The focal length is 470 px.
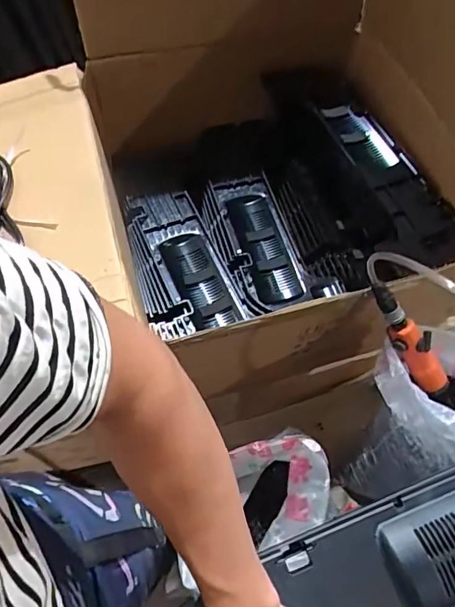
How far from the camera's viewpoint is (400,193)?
0.851 meters

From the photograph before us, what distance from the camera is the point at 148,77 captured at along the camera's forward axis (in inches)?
38.75

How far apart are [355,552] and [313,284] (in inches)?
19.87

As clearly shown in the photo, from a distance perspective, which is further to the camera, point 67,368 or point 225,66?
point 225,66

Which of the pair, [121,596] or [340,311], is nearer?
[121,596]

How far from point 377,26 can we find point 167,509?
1.065 m

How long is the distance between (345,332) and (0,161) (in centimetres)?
59.7

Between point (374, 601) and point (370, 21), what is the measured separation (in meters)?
1.048

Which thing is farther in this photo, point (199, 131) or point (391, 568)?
point (199, 131)

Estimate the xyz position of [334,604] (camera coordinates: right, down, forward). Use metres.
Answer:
(0.100, 0.281, 0.443)

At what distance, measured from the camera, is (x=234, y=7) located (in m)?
0.928

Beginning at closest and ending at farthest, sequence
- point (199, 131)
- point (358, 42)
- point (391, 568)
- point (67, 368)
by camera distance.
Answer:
point (67, 368)
point (391, 568)
point (358, 42)
point (199, 131)

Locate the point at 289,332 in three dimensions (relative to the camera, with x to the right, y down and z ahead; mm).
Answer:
(88, 42, 682)

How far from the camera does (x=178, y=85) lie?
1.036 m

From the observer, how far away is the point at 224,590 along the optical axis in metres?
0.364

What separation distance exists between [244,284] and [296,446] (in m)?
0.321

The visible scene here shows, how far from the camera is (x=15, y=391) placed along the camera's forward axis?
21.7 centimetres

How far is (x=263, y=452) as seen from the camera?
0.679 m

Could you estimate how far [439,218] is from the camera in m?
0.828

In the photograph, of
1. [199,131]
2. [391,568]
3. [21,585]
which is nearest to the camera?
[21,585]

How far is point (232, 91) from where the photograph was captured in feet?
3.705

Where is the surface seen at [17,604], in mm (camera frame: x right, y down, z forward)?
(-130, 185, 292)

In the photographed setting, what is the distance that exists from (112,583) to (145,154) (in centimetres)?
91.6
